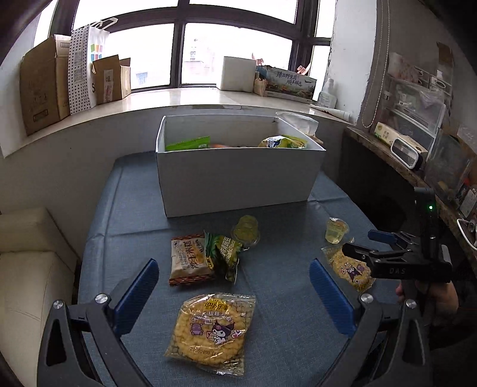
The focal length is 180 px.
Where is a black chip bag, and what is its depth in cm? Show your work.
Position in the image: (222, 250)
Edges: (205, 255), (238, 261)
Size in pixels = √((238 − 205)² + (261 − 255)²) = 34 px
Actual size ≈ 4.2 cm
Distance from the camera = focal length × actual size ÷ size in pixels = 180 × 4.2 ÷ 34 = 22.2 cm
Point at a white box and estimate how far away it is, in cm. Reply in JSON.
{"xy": [214, 179], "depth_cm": 27.1}
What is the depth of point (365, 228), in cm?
32.9
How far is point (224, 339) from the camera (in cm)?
15.3
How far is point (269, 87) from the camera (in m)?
0.717
